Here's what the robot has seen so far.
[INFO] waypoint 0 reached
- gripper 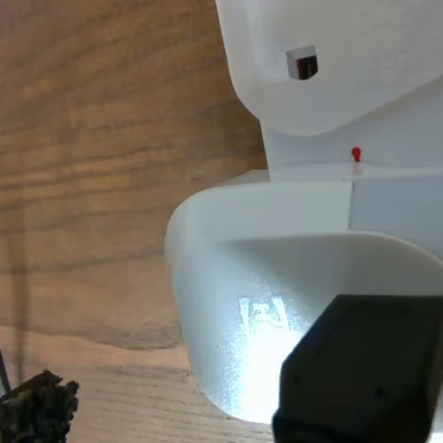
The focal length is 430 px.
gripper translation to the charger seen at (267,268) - Right by 0.00 m, up by 0.04 m and back by 0.01 m.
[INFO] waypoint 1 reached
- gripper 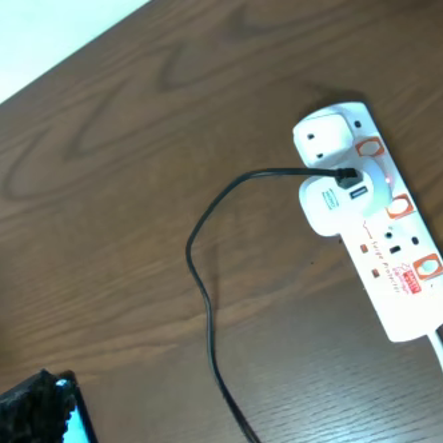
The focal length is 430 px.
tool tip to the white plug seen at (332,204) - 0.25 m.
